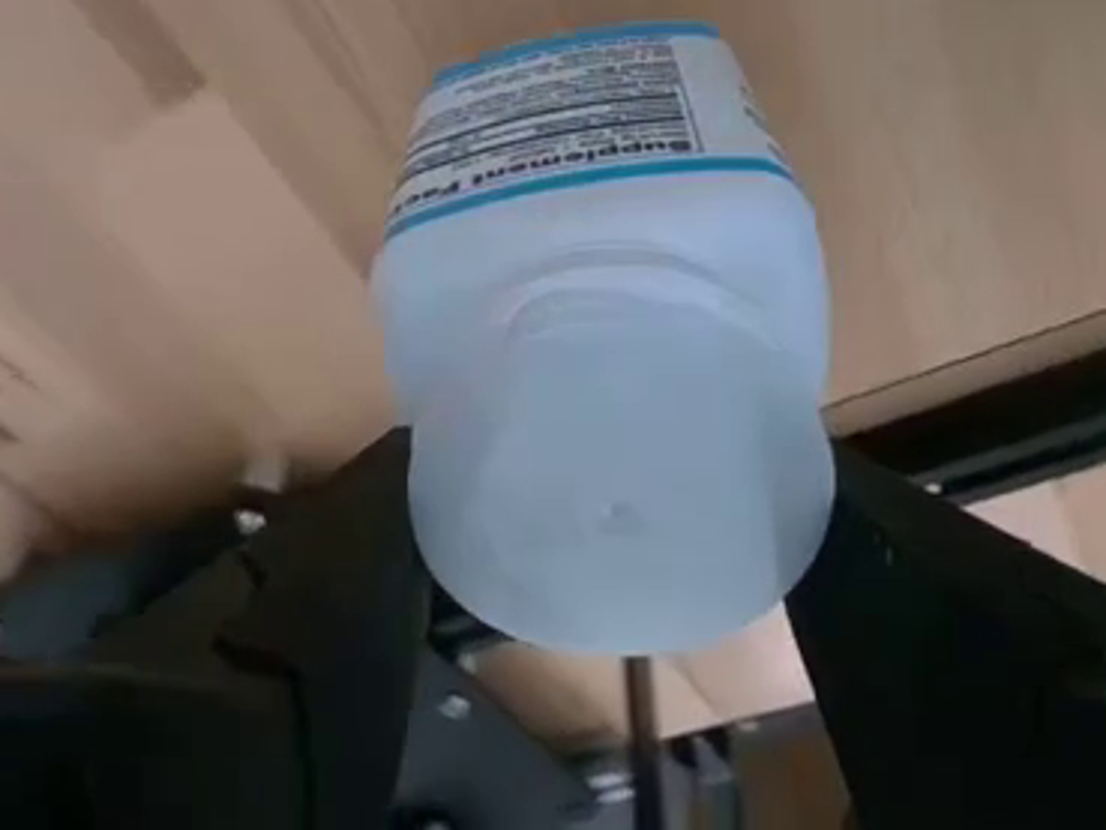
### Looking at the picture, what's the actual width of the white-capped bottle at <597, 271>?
Approximately 4.7 centimetres.

